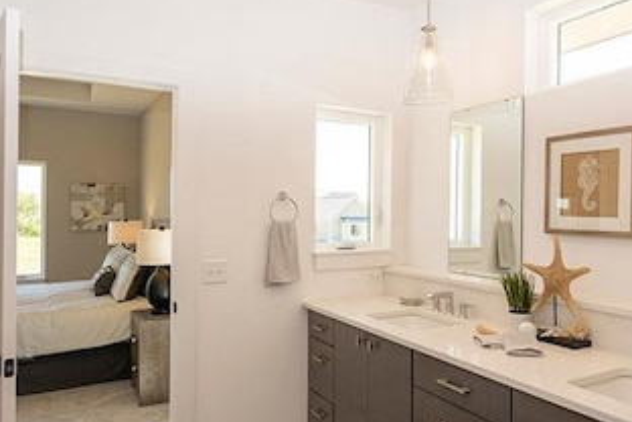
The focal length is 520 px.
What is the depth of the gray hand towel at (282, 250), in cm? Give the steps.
Edge pixels: (283, 221), (281, 286)
True size ≈ 35.9 cm
Apparent size = √((283 − 281)² + (286 − 221)²) = 65 px
Depth = focal length × true size / apparent size = 520 × 35.9 / 65 = 287.2 cm
